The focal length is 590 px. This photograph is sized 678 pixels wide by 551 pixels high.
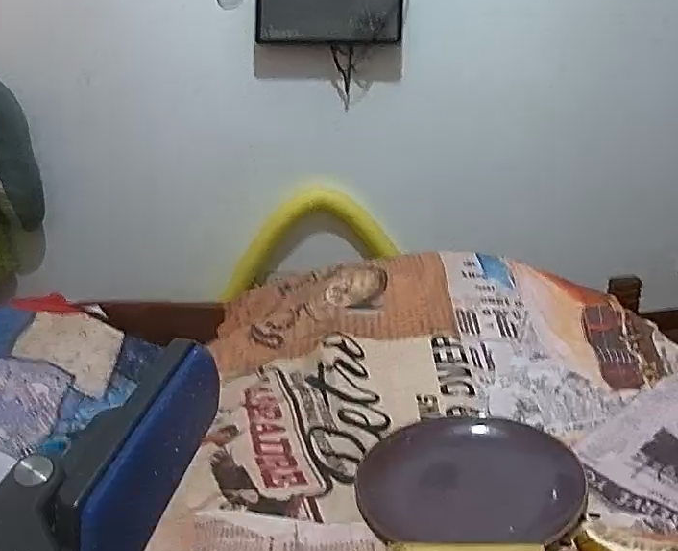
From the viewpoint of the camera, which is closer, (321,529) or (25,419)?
(321,529)

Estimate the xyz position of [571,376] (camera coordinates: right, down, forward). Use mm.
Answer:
(275, 129, 672)

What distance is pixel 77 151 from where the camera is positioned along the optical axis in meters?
1.642

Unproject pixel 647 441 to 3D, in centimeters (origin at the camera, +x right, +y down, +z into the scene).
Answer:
(29.6, 17.8, 51.9)

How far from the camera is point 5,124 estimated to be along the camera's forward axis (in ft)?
4.859

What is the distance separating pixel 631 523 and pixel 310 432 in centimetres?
31.5

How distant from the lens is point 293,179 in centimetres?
168.3

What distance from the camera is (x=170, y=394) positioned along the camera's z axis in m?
0.105

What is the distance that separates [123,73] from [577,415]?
4.920 ft

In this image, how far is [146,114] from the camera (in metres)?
1.610

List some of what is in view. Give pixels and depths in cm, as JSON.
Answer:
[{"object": "purple plate", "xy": [471, 477], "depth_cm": 50.0}]

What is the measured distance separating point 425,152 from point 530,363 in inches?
41.35

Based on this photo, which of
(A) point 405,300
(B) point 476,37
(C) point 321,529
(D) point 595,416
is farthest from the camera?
(B) point 476,37

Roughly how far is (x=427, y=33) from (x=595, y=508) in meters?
1.399

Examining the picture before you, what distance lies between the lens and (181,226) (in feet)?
5.661

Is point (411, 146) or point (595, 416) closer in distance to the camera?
point (595, 416)

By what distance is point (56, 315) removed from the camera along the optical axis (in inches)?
43.46

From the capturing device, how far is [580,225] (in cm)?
175.1
